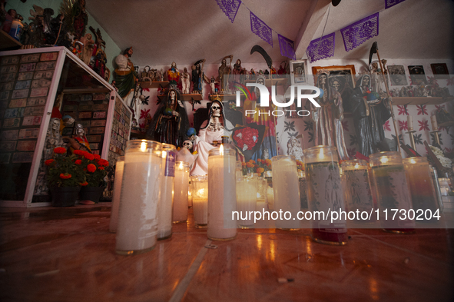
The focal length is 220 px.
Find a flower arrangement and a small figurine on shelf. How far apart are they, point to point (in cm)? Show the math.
Flower arrangement: at (64, 170), depth: about 100.5 cm
Small figurine on shelf: at (173, 75), depth: about 202.2 cm
Offset across the image: about 83.5 cm
Depth offset = 202.2 - 100.5 = 101.7 cm
Straight-line distance = sqrt(offset across the image^2 + depth offset^2) = sqrt(83.5^2 + 101.7^2) = 131.6 cm
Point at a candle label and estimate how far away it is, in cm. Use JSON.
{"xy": [325, 194], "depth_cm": 39.7}
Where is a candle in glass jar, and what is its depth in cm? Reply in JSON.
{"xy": [139, 197], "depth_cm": 35.6}
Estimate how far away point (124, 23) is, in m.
1.713
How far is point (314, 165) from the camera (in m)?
0.412
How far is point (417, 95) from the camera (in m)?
1.926
